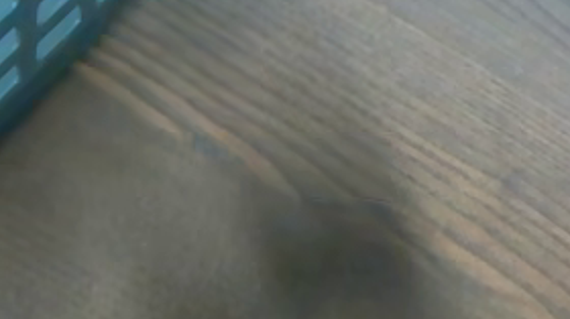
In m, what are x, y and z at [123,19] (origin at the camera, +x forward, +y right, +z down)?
(0.351, -0.077, -0.067)

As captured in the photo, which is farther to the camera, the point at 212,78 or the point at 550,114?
the point at 550,114

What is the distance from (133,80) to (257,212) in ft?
0.287

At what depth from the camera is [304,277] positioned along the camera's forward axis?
0.300m

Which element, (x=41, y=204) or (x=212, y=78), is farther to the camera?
(x=212, y=78)

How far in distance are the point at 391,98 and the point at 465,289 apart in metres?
0.113

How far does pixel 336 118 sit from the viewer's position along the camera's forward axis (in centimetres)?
34.8

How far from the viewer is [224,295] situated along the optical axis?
0.947 ft

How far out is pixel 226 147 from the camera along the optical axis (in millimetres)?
327

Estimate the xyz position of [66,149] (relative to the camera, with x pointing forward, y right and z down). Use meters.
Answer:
(0.310, -0.093, -0.003)

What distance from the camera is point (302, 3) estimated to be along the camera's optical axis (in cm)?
38.3

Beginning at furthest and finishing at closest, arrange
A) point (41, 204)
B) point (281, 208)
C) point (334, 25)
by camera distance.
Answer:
point (334, 25) > point (281, 208) > point (41, 204)

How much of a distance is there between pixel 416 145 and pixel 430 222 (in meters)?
0.046

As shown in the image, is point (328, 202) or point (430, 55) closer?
point (328, 202)

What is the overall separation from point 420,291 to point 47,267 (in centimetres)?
16.2

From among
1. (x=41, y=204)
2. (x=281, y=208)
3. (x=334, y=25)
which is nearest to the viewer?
(x=41, y=204)

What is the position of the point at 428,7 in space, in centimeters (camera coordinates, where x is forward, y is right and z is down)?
(40.4, 8.8, -9.2)

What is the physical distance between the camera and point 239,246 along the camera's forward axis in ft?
0.990

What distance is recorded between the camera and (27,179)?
29.9 centimetres

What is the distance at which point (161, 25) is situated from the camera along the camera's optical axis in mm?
355

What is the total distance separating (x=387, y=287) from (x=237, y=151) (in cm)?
9.7

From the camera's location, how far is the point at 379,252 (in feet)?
1.029

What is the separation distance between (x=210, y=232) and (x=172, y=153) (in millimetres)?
43
